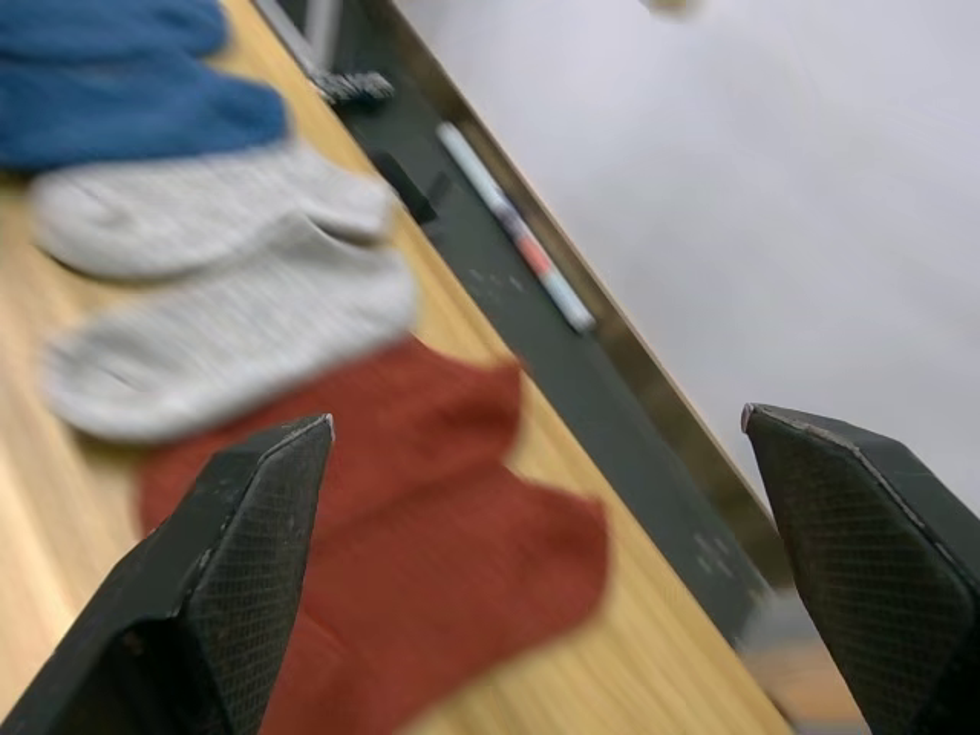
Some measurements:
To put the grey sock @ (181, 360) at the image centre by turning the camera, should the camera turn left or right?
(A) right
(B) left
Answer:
(B)
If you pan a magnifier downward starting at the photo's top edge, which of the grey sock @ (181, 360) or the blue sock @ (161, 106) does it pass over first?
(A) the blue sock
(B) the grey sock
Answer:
(A)
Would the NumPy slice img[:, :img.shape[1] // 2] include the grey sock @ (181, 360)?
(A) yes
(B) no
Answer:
(A)
